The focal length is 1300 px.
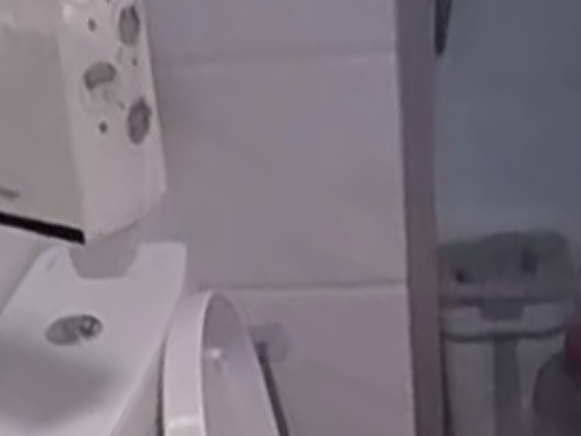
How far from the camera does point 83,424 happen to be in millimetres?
985

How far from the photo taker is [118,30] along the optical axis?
2.756ft

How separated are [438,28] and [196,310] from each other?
114.3 centimetres

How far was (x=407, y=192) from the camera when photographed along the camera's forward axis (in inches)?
67.43

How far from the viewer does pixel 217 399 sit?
131.6 centimetres

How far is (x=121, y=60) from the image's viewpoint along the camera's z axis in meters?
0.832

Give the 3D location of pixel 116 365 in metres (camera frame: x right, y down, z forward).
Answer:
(-0.136, 0.116, 1.014)

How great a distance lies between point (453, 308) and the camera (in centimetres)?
237.0

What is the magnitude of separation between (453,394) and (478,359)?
0.194m

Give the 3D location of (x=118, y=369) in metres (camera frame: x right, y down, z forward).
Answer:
(-0.134, 0.119, 1.013)

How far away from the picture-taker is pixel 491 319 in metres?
2.336

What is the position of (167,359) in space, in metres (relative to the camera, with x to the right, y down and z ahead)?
(-0.101, 0.116, 1.065)

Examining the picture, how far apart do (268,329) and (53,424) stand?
69.9 centimetres

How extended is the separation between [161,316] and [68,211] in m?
0.211

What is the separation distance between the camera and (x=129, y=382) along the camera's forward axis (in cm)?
100.8

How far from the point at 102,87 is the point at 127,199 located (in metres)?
0.092

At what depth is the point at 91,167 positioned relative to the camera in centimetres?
84.9
